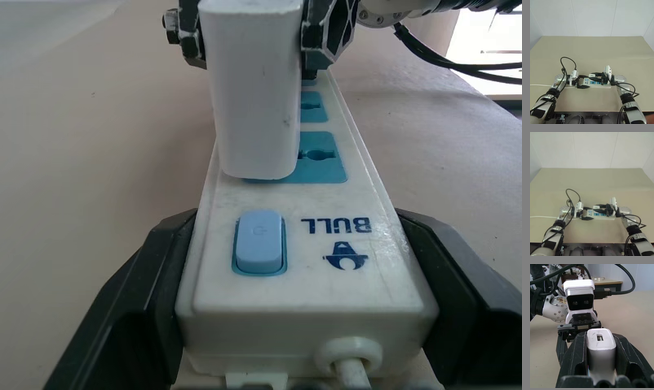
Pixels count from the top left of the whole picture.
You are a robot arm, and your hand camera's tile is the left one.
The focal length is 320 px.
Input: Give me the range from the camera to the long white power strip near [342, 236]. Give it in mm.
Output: approximately 85 mm
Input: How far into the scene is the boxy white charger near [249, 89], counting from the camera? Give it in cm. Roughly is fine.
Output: approximately 8 cm
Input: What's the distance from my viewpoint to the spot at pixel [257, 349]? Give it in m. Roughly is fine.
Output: approximately 0.08 m
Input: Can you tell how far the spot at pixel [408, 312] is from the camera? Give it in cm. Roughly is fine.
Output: approximately 7 cm
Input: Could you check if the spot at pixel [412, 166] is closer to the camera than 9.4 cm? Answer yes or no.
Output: no
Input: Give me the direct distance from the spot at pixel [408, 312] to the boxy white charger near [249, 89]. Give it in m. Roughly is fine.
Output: approximately 0.06 m
